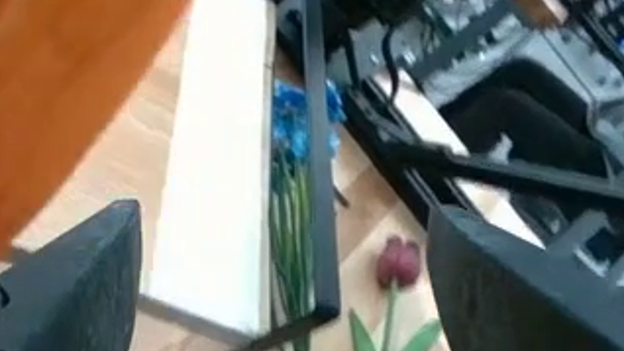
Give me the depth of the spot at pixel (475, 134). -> 210.0cm
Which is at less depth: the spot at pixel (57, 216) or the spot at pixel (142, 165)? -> The spot at pixel (57, 216)
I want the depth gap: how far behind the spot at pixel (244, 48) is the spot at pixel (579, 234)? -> 162.4cm
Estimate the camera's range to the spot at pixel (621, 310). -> 7.5cm
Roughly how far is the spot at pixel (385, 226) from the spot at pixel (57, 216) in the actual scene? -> 41.4cm
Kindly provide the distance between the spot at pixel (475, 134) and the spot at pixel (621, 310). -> 208.7cm
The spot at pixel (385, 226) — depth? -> 58.3cm
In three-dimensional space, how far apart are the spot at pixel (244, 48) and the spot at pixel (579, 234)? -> 182.0cm
